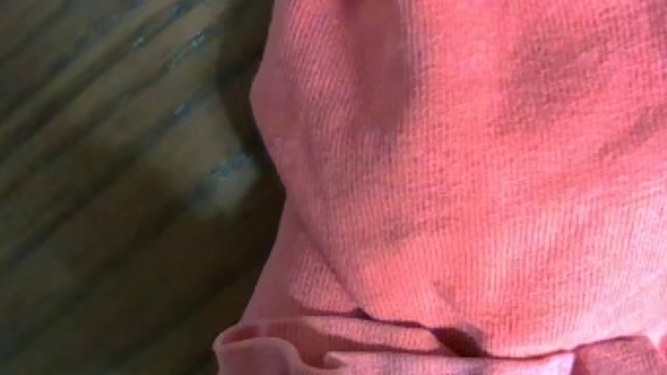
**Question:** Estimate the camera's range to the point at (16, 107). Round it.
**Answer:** 4 inches.

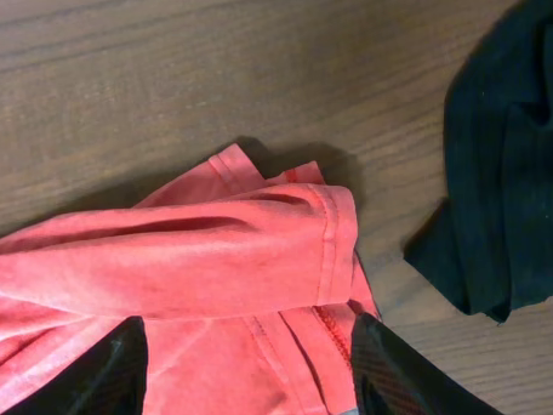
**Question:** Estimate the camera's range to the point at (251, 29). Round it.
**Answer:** 9 inches.

